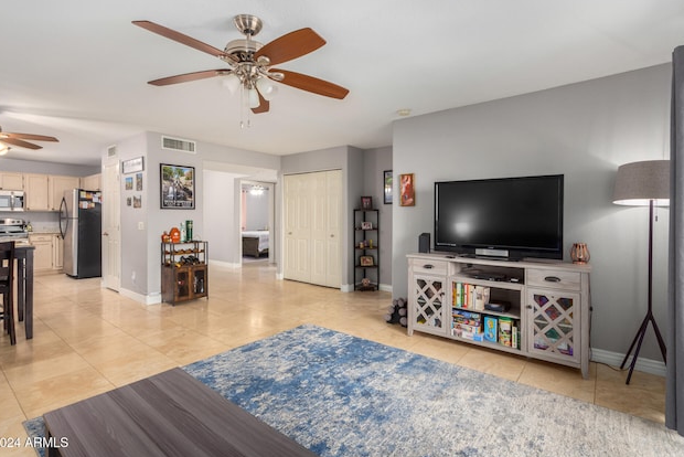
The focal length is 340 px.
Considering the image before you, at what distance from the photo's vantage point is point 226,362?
2956 millimetres

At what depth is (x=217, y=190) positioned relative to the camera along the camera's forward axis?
29.2 feet

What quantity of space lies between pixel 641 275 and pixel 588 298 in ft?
1.91

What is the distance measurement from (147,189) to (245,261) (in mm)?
4992

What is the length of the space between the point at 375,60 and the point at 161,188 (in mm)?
3768

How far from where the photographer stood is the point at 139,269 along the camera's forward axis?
200 inches

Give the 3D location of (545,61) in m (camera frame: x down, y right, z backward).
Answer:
(-1.31, 1.59, -2.67)

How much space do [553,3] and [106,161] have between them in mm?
6532

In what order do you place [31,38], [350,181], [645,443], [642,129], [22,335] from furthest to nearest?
[350,181] → [22,335] → [642,129] → [31,38] → [645,443]

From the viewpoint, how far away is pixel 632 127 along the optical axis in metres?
2.85

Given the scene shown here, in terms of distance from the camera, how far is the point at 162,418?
4.75 feet

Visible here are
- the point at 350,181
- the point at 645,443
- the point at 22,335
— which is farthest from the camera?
the point at 350,181

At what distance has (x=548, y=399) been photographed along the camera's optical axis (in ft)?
7.81

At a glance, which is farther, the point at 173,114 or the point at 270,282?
the point at 270,282

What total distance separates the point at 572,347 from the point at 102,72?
447 cm

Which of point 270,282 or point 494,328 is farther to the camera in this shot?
point 270,282

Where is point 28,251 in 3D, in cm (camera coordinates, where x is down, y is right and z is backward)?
(23, -320, -349)

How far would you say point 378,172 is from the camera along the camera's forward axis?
19.7 feet

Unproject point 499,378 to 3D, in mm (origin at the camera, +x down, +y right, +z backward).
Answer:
(1179, 1240, -2700)

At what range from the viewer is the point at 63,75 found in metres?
2.93

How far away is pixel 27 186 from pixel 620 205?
9.80 meters

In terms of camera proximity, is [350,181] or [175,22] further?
[350,181]

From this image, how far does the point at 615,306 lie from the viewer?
2946 mm
